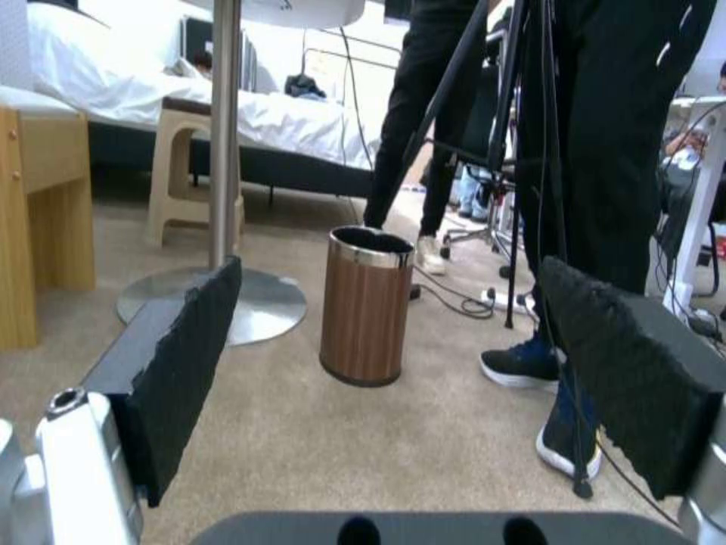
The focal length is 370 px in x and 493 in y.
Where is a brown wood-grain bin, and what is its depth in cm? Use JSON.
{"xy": [369, 260], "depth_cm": 88.3}
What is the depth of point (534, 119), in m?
0.86
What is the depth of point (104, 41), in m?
2.07
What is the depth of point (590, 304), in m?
0.10
